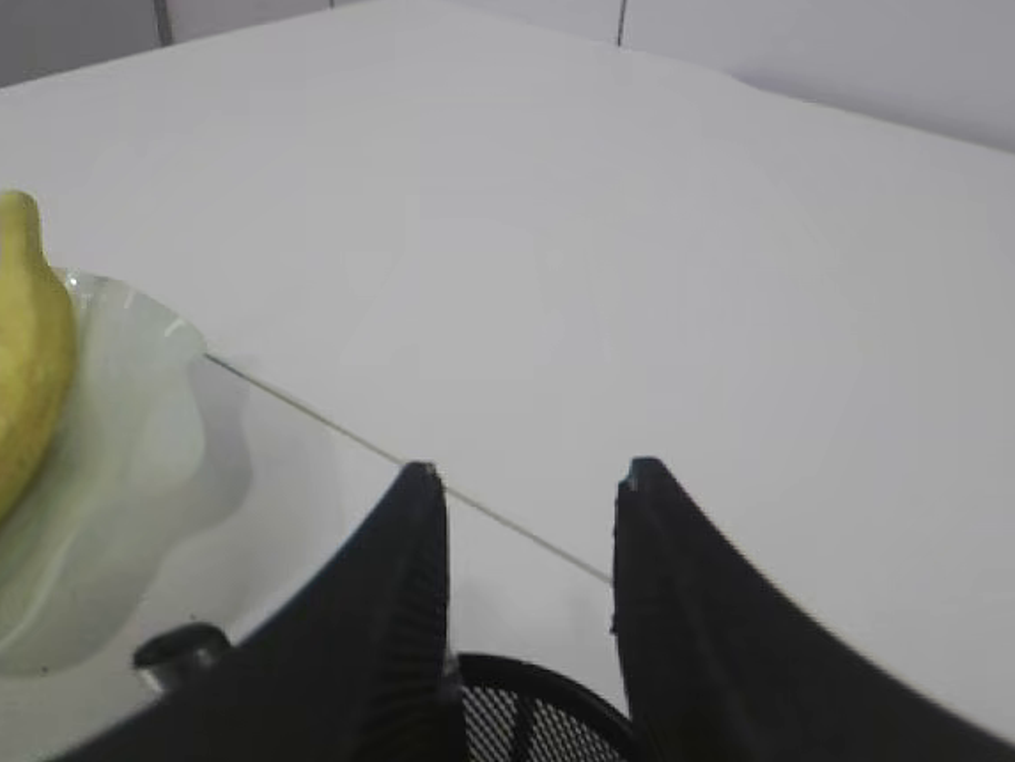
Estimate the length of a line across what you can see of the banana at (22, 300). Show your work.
Actual size ≈ 11.8 cm
Endpoints: (22, 192), (22, 495)
Size in pixels = 495 - 192 = 303 px
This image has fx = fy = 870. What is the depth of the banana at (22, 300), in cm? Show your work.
Depth = focal length * actual size / size in pixels = 870 * 11.8 / 303 = 33.9 cm
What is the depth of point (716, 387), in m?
0.426
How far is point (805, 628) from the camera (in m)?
0.078
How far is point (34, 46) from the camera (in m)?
1.275
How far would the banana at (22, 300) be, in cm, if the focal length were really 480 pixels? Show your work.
Depth = focal length * actual size / size in pixels = 480 * 11.8 / 303 = 18.7 cm
